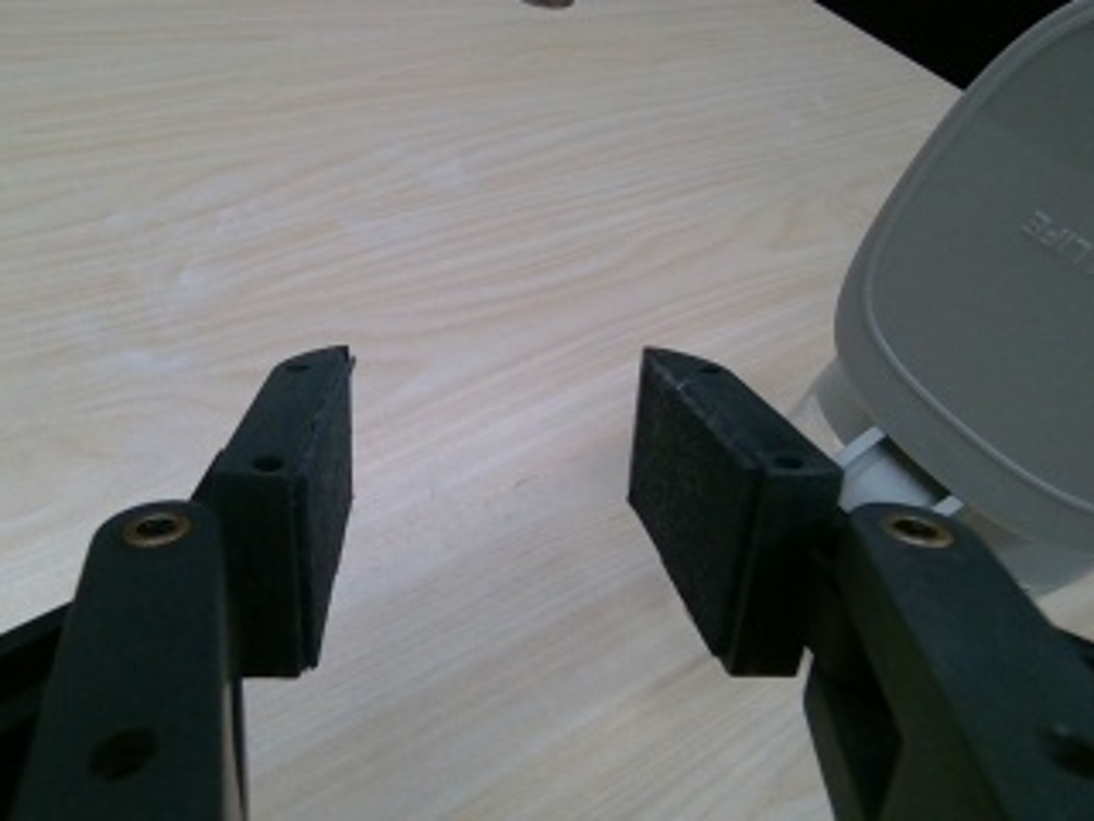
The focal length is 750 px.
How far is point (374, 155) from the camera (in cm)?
35.3
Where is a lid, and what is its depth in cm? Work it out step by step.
Location: (1037, 309)
Opposite edges: (1003, 53), (1003, 525)
Size in the image = 525 - 53 = 472 px
Real size ≈ 8.3 cm
Distance = focal length · real size / size in the image = 750 · 8.3 / 472 = 13.2 cm
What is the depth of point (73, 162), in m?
0.313
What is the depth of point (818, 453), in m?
0.082
